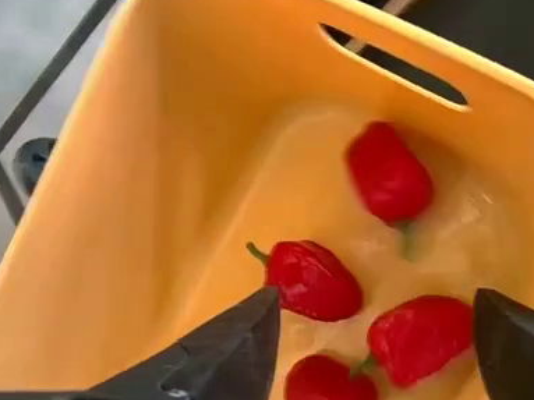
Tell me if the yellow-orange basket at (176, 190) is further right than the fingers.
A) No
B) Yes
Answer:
A
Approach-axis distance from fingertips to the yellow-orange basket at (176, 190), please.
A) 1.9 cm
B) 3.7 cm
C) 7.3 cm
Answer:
C
